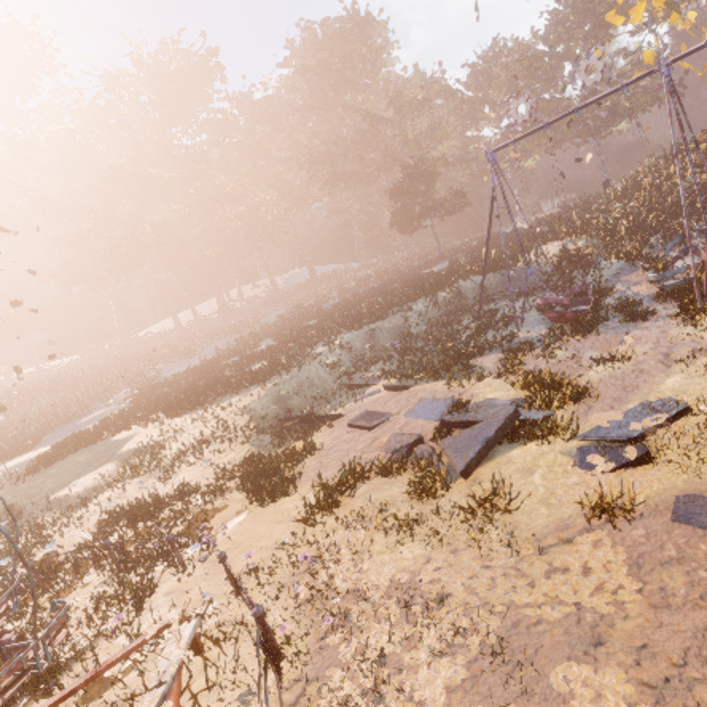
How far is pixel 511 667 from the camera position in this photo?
5048 millimetres

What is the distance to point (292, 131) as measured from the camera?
77962 mm

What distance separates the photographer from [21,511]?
1716cm

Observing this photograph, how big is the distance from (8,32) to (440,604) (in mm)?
70121

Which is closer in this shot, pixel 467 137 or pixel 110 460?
pixel 110 460

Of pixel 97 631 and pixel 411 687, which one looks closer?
pixel 411 687

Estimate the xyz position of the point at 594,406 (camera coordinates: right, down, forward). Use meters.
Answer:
(4.86, 1.06, 10.12)

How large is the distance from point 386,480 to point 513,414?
9.35 ft

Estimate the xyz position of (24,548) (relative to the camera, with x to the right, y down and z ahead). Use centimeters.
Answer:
(-879, 520, 1426)

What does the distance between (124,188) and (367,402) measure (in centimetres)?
4984

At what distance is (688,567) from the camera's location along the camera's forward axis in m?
5.69

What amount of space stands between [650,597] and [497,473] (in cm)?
378

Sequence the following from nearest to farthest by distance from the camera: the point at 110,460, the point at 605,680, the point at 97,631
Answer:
the point at 605,680 → the point at 97,631 → the point at 110,460

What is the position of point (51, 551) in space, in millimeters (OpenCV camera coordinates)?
(-7492, 4909, 13218)

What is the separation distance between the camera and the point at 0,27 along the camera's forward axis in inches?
2068

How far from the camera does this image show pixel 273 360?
25.2m

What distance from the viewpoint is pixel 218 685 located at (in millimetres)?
6447

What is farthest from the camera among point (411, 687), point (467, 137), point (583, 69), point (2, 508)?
point (467, 137)

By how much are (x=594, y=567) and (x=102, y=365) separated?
171ft

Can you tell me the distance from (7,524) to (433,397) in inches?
541

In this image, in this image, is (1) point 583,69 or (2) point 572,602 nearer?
(2) point 572,602

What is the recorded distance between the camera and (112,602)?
31.7ft

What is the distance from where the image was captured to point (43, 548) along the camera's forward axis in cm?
1367
